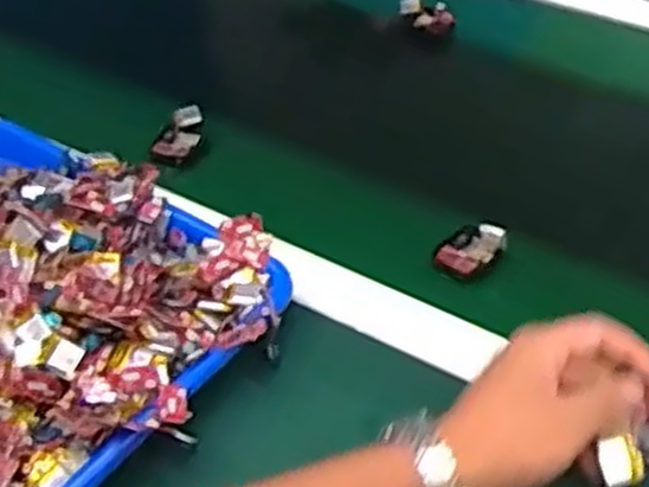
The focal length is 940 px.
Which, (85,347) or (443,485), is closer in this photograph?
(443,485)

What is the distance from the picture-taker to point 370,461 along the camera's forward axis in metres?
0.436

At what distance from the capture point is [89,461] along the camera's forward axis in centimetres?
52.7

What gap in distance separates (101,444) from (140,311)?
0.085 metres

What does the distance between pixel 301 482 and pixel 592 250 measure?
462 mm

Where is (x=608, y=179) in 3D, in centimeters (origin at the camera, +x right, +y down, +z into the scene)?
(24.4, -5.5, 79.1)

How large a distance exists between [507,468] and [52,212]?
1.092ft

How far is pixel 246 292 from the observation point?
1.979ft

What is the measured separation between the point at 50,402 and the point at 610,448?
0.312m

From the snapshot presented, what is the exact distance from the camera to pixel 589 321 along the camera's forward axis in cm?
48.3

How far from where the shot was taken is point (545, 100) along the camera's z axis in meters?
0.768

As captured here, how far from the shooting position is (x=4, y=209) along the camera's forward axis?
0.607 metres

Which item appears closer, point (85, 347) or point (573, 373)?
point (573, 373)

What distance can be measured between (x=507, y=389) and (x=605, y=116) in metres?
0.384

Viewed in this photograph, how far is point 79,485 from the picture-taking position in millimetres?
521

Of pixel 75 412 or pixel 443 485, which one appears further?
pixel 75 412

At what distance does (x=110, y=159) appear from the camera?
27.84 inches

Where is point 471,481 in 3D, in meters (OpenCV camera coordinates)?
(0.071, 0.114, 0.444)

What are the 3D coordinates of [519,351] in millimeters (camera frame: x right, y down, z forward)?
(100, 55, 475)

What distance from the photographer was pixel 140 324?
575mm

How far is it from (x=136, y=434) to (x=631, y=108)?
1.586 ft
